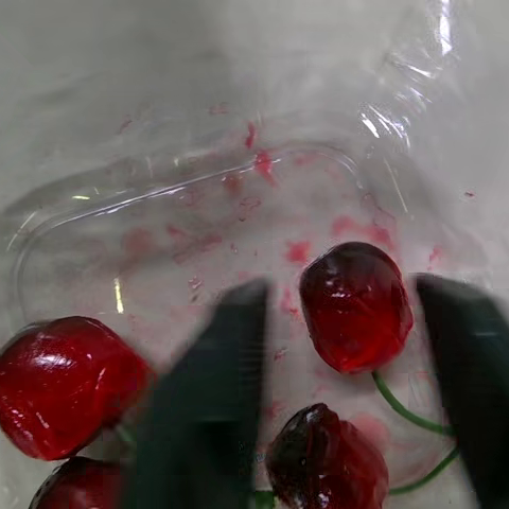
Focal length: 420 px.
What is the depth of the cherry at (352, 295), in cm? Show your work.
True size ≈ 3.0 cm
Opposite edges: (337, 245), (375, 368)
Size in the image = √((375 − 337)² + (368 − 245)²) = 129 px
Distance from the camera = focal length × true size ÷ size in the image = 420 × 3.0 ÷ 129 = 9.8 cm
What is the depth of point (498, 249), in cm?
12.0
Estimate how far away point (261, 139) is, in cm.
12.3
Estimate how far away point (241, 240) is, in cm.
12.1
